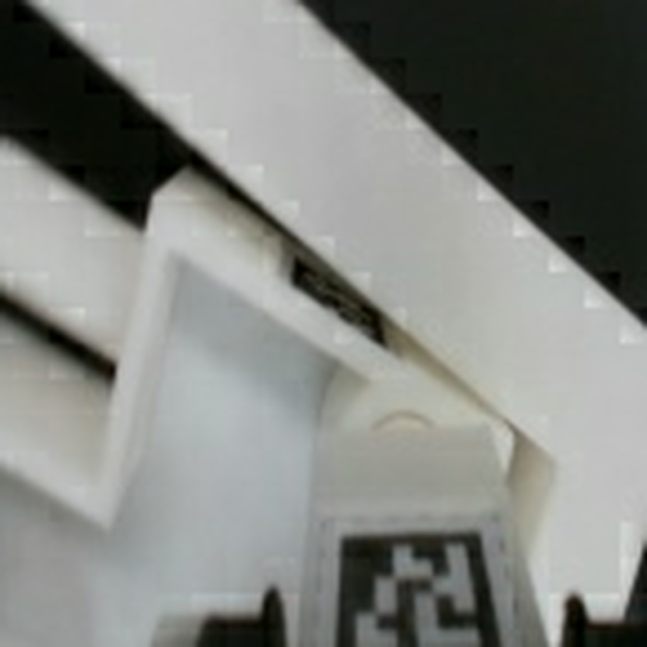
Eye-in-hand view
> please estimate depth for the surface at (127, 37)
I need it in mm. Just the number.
120
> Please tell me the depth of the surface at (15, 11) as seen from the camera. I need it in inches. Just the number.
5.8
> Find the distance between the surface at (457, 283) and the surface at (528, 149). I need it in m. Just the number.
0.037
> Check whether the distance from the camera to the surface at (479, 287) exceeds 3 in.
Yes.
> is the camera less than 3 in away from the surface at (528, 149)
No.
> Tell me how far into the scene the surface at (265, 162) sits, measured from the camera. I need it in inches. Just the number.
4.8
